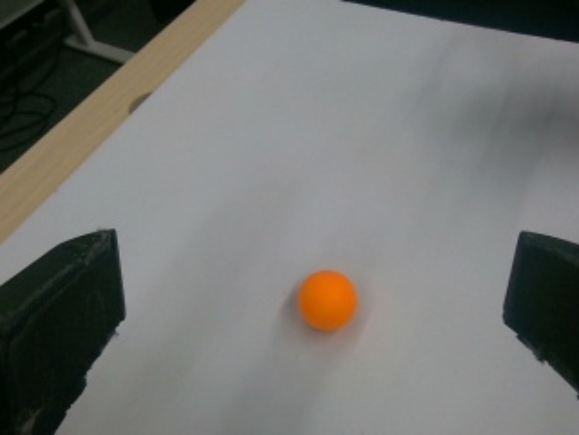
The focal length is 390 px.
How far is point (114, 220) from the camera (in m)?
0.36
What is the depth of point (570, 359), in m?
0.07
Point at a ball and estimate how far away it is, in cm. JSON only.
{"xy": [328, 299], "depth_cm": 25.6}
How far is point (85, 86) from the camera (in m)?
1.65
